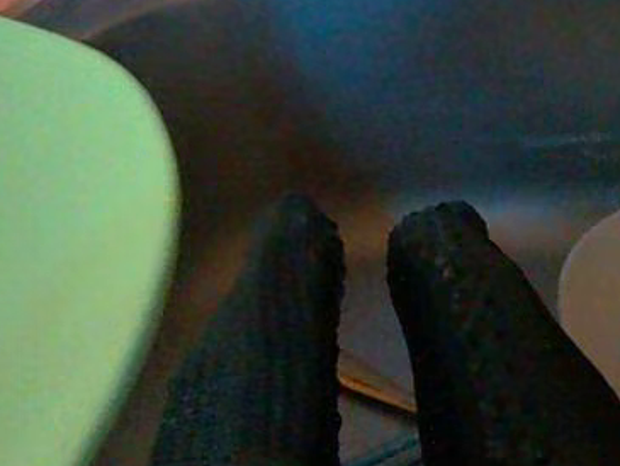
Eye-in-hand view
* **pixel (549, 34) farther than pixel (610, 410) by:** 272 mm
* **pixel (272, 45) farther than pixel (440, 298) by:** 276 mm
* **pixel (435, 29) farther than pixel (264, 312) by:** 272 mm
